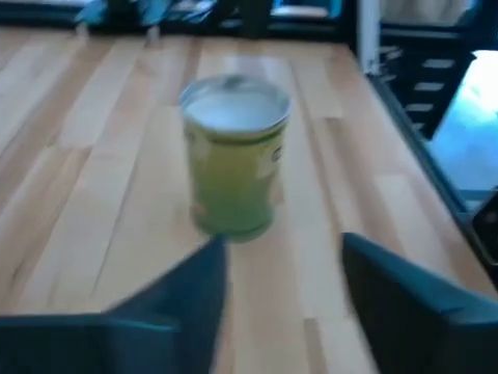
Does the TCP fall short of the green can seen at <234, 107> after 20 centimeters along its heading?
No
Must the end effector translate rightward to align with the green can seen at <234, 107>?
No
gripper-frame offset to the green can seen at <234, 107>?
Left 2.2 centimeters, then up 3.3 centimeters, then forward 11.2 centimeters
